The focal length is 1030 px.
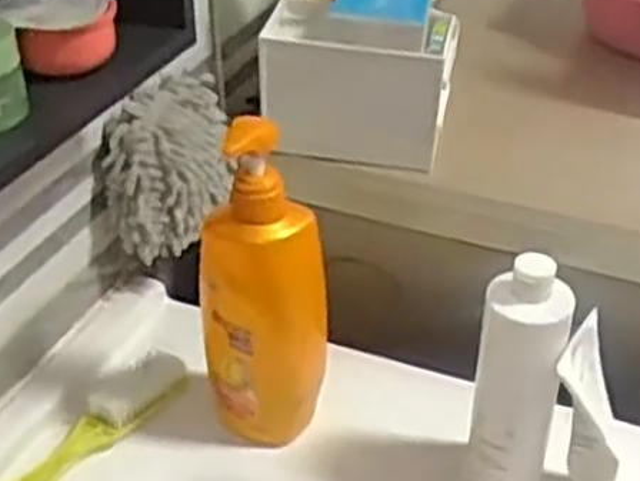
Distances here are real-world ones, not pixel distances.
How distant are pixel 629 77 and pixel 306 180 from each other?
1.301 ft

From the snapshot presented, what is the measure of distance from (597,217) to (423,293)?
0.17m

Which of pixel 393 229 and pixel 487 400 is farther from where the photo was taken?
pixel 393 229

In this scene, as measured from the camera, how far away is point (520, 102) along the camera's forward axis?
1.08 meters

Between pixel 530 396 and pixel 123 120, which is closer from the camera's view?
pixel 530 396

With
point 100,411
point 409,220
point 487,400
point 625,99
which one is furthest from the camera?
point 625,99

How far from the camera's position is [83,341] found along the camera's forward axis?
87.6cm

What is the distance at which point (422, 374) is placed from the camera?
2.928 feet

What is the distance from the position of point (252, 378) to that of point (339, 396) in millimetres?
117

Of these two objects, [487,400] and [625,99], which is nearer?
[487,400]

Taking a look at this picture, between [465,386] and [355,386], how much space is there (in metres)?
0.10

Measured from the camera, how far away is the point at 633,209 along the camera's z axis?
0.87m

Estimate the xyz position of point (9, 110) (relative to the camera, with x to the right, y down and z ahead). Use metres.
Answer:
(-0.182, -0.076, 0.620)

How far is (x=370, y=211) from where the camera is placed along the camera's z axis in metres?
0.91

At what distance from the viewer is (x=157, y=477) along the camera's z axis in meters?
0.78

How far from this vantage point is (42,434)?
2.662ft

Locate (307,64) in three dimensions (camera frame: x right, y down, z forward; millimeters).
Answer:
(-10, -148, 880)

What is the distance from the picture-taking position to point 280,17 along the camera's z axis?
3.085 feet

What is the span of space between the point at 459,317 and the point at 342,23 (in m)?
0.28

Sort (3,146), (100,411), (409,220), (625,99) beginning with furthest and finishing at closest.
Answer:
(625,99), (409,220), (100,411), (3,146)

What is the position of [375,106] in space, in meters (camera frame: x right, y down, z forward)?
(0.048, -0.116, 0.894)

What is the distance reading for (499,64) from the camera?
109.6cm

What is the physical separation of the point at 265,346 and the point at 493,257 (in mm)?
243
